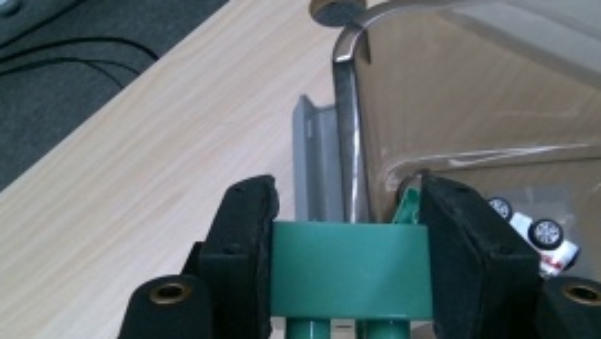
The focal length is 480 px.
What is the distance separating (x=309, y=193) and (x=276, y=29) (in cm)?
24.3

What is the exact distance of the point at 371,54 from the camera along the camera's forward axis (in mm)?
247

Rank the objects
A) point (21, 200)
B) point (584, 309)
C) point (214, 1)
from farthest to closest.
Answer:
point (214, 1) > point (21, 200) > point (584, 309)

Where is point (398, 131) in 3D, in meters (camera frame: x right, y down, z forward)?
(0.065, -0.025, 0.323)

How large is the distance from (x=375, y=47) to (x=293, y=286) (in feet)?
0.585

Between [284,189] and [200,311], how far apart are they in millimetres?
278

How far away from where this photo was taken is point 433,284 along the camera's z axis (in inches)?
3.65

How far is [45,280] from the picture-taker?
0.336m

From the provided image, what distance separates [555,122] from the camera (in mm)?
337

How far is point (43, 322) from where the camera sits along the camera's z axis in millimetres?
320

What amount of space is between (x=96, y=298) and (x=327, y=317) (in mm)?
280

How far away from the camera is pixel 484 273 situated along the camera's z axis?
73mm

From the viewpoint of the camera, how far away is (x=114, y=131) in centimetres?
39.0

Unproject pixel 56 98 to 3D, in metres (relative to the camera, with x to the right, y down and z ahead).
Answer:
(-0.639, -0.185, 1.274)

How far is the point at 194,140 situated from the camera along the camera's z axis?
1.231 ft

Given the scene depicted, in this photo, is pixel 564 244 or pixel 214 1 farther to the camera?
pixel 214 1

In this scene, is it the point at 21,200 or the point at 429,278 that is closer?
the point at 429,278

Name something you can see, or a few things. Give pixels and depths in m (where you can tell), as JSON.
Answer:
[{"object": "teal toy brick", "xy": [349, 271], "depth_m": 0.093}, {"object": "clear plastic bin", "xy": [544, 83]}, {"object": "small white toy car", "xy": [540, 229], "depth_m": 0.254}]
